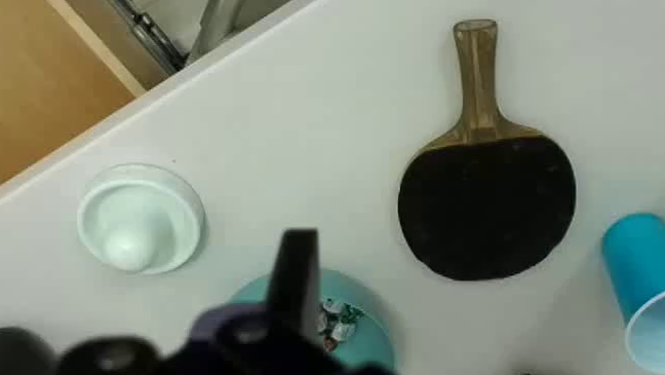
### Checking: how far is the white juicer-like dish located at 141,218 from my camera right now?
From where the picture was taken, the white juicer-like dish located at 141,218 is about 62.3 cm away.

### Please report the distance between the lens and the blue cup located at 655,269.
From the viewpoint of this photo, the blue cup located at 655,269 is 60.8 cm away.

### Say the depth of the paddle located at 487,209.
In this image, the depth of the paddle located at 487,209 is roughly 65.1 cm.

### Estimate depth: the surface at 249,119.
The surface at 249,119 appears at a camera distance of 61.5 cm.

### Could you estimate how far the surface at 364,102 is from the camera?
The camera is separated from the surface at 364,102 by 60.7 cm.

